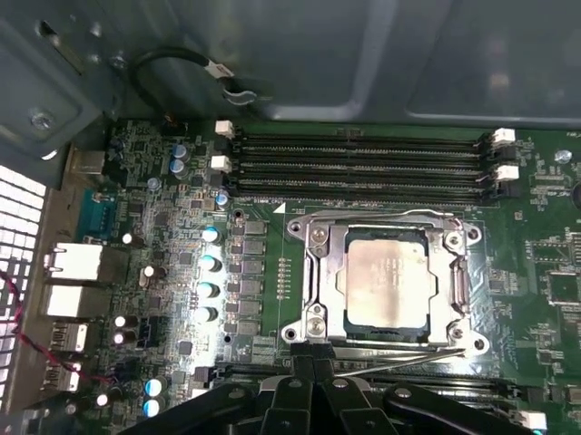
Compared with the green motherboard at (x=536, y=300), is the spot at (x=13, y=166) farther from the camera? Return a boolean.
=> False
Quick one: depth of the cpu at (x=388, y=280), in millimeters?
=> 181 millimeters or so.
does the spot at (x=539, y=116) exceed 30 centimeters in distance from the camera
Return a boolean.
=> False
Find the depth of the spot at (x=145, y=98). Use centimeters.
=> It's about 18 centimeters away.
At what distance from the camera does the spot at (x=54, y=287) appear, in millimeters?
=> Roughly 167 millimeters.
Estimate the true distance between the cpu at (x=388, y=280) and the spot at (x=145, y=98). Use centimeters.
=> Best guess: 16 centimeters.
